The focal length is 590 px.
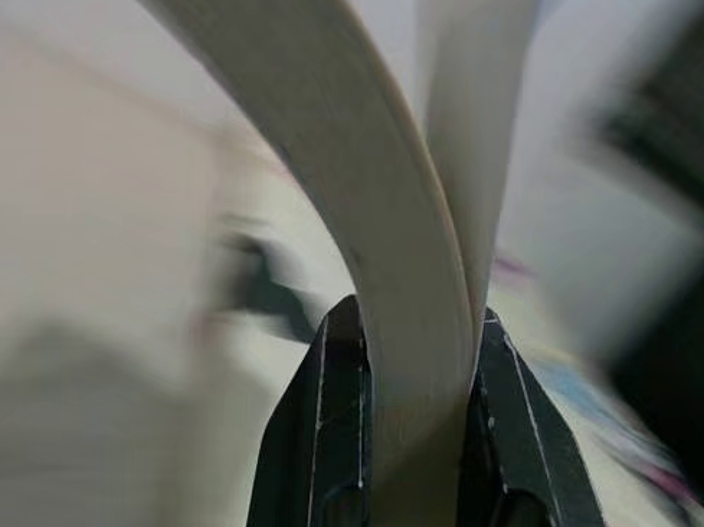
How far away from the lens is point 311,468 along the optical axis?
0.209 ft

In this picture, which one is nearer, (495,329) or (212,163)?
(495,329)

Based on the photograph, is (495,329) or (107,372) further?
(107,372)

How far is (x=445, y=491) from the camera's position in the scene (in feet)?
0.26

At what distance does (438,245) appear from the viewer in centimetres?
6.4

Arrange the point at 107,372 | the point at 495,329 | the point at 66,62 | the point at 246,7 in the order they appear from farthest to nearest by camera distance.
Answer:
the point at 66,62
the point at 107,372
the point at 495,329
the point at 246,7

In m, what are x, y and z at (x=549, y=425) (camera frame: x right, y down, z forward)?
(0.023, 0.019, 0.069)

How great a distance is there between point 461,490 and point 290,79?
0.179ft

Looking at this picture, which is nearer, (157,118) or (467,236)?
(467,236)

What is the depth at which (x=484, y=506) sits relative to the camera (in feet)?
0.22

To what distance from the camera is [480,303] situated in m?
0.07

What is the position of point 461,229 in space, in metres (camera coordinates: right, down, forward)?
(0.013, -0.004, 0.070)

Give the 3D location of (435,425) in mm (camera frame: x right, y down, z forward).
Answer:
(11, 20, 75)

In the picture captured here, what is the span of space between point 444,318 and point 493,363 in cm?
1.1

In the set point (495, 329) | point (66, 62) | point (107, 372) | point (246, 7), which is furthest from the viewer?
point (66, 62)

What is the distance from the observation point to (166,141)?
860mm

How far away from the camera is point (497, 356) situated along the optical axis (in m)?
0.08

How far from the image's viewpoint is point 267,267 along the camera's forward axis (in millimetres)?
630

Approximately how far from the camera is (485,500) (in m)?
0.07

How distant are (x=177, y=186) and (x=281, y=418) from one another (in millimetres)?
742

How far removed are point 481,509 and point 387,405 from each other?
1.6 centimetres
